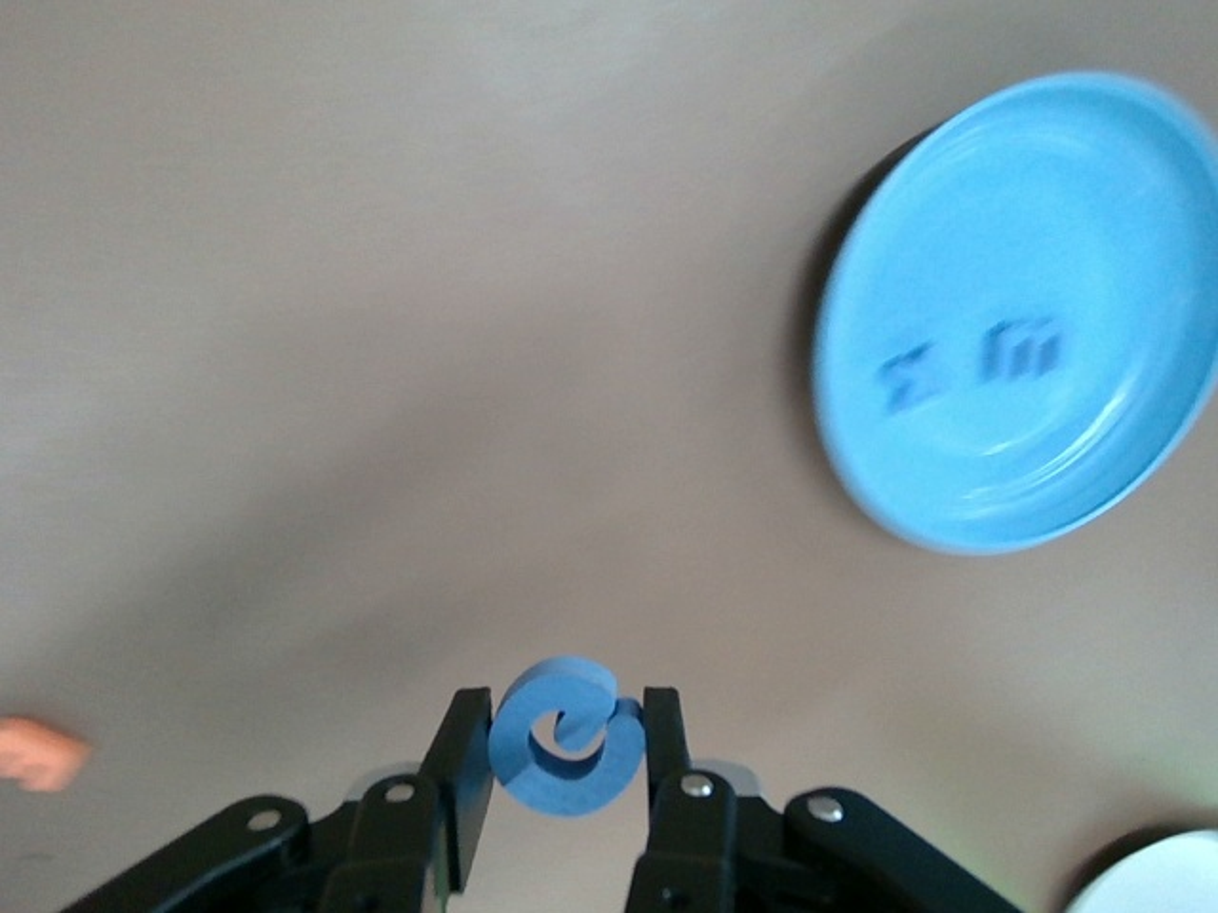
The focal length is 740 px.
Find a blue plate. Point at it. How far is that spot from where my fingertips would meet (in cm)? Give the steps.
Where the fingertips would meet: pixel (564, 727), depth ~ 16.4 cm
Blue plate: pixel (1017, 333), depth ~ 32.8 cm
Forward = object depth - fingertip depth = 32.8 - 16.4 = 16.4 cm
Right of the fingertips ~ 19.2 cm
Down from the fingertips ~ -11.6 cm
Straight-line distance = sqrt(forward**2 + right**2 + down**2) = sqrt(16.4**2 + 19.2**2 + (-11.6)**2) = 27.8 cm
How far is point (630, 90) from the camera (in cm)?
26.9
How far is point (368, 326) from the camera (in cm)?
27.6
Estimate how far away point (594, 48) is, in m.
0.263
